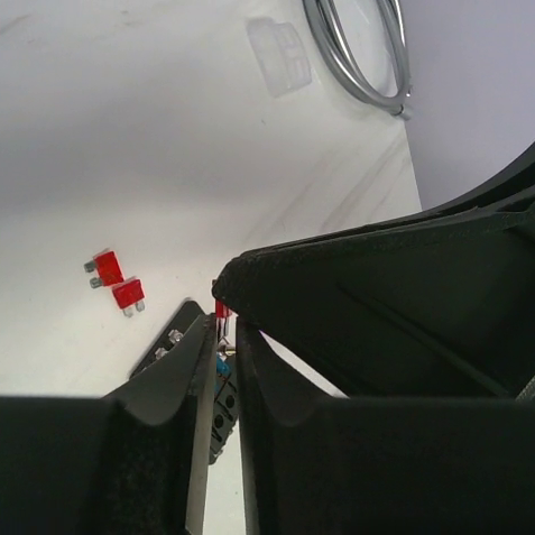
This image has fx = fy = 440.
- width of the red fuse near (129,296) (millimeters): 16
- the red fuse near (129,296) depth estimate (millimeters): 259
